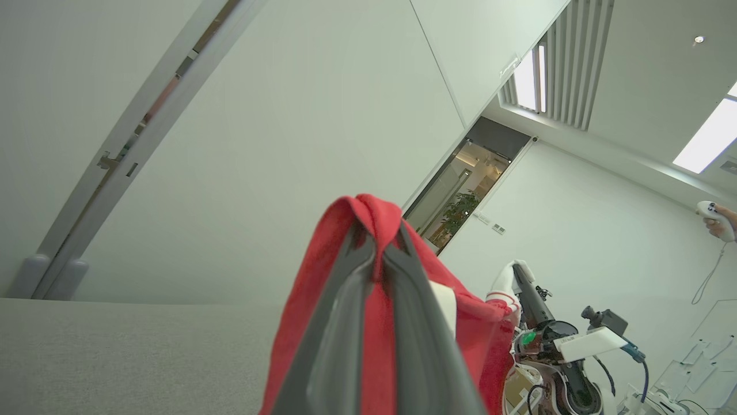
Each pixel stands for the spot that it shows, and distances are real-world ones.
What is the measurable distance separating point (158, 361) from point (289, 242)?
2.010 ft

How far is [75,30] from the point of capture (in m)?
0.416

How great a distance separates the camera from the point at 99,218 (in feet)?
1.922

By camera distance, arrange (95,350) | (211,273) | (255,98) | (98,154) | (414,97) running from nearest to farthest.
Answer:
(95,350) → (98,154) → (255,98) → (211,273) → (414,97)

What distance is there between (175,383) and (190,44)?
57.9cm

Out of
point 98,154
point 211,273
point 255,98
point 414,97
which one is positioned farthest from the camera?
point 414,97

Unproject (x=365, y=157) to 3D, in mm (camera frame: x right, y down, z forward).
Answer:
(-9, -147, 1015)

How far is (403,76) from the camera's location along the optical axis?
0.930 m

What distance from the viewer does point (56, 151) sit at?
478mm

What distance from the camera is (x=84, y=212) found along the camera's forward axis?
1.846 feet

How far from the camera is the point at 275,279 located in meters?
1.062

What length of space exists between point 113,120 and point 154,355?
0.428 m

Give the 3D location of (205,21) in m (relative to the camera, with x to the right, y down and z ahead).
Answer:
(-0.307, -0.335, 0.519)

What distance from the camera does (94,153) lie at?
519mm

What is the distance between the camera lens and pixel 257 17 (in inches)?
22.71

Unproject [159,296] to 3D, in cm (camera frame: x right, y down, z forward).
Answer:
(-59.0, 28.0, 77.7)

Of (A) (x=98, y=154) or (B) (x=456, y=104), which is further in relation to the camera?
(B) (x=456, y=104)

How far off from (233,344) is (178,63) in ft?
1.811

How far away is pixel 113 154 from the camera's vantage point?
1.777ft

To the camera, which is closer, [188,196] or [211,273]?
[188,196]

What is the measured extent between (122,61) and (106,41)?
1.42 inches

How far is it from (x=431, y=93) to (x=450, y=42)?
17.9 centimetres

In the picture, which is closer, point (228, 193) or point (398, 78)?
point (228, 193)
